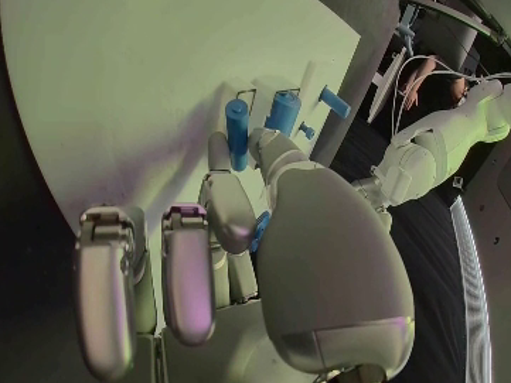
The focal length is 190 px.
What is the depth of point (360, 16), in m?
0.22
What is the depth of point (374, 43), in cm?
34.8
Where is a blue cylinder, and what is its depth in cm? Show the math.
Pixel: (285, 108)
Edges: (271, 108), (297, 117)
Span in the image = sqrt((297 - 271)^2 + (117 - 108)^2) = 28 px
Physical span ≈ 2.3 cm
Distance from the camera = focal length * physical span / span in the image = 190 * 2.3 / 28 = 15.6 cm
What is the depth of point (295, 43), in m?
0.15
